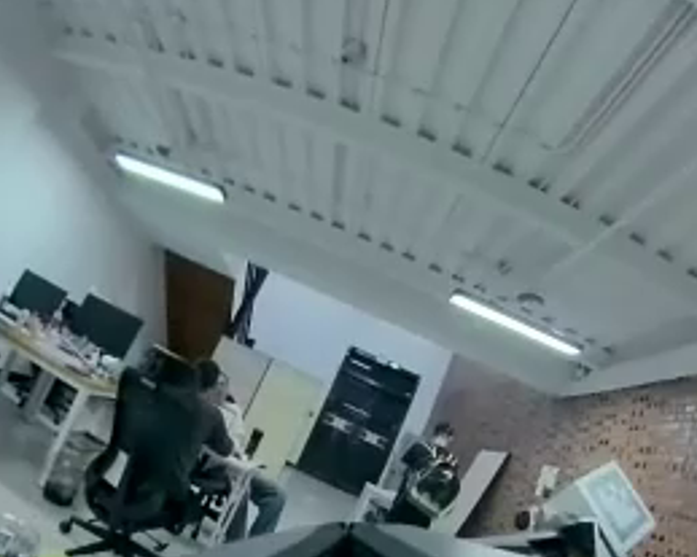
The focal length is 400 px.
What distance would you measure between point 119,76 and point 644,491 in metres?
6.04

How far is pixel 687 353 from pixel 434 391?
14.647 feet

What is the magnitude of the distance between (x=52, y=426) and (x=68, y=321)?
3.958 feet

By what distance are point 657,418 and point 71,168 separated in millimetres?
6614

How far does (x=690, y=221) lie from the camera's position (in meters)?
2.25

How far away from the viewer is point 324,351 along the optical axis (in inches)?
277.89

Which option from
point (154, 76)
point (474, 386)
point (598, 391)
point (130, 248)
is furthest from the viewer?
point (474, 386)

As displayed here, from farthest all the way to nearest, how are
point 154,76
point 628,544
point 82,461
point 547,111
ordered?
point 154,76
point 82,461
point 547,111
point 628,544

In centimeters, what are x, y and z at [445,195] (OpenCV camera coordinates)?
(79.8, -69.7, 331.4)

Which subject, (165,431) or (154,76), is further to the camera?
(154,76)

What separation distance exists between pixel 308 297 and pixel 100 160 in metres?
4.16

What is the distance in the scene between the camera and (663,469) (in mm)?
2589

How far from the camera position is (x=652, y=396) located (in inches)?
124.44

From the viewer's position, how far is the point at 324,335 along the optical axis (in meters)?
7.17

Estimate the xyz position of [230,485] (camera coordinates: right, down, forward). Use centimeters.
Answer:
(-80.5, 139.3, 246.7)

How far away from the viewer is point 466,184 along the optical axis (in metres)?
2.72

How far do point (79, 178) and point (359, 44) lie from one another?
3.93 meters

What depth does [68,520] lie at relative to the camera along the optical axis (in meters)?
1.93

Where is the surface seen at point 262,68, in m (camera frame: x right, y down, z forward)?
(-0.624, -1.557, 2.832)

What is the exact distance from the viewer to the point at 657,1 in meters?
1.35

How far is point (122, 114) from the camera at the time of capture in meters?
4.12

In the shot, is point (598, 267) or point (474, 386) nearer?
point (598, 267)

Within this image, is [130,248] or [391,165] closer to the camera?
[391,165]
